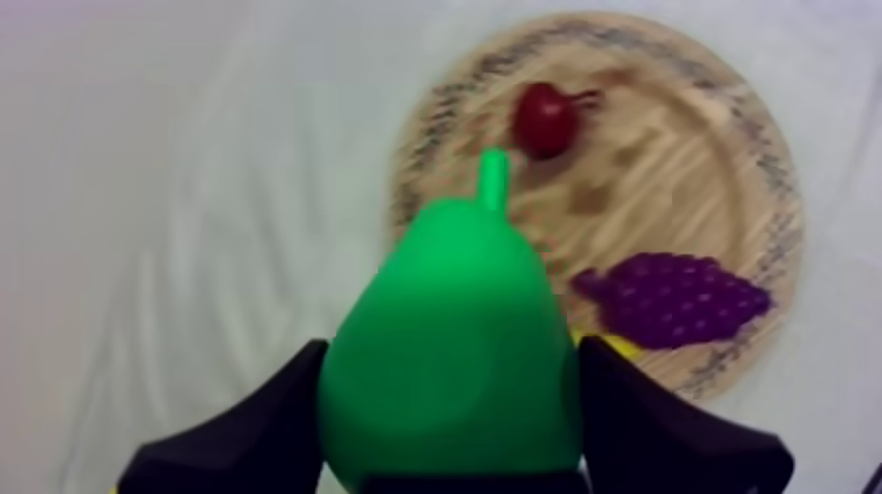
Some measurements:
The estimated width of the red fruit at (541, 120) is 4.8 centimeters.
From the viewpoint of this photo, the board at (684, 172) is 35.4 centimeters away.
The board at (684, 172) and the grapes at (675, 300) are 10.7 centimeters apart.
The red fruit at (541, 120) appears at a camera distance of 34.3 centimeters.
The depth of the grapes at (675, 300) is 31.1 centimeters.
